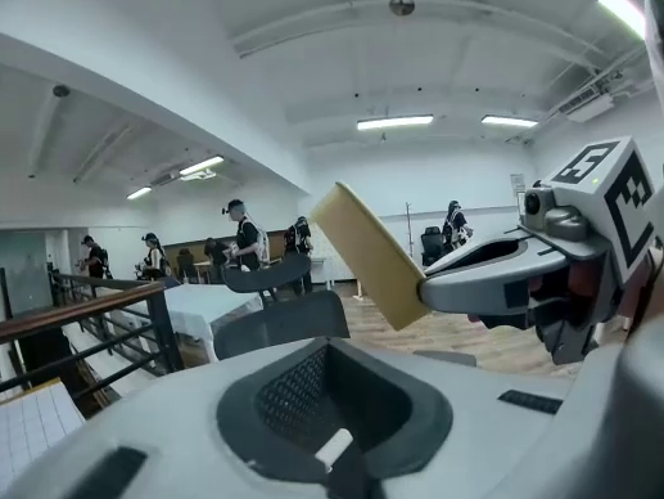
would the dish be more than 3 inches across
No.
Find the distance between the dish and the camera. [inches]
Around 6.5 inches.
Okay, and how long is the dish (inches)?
Around 5.5 inches.
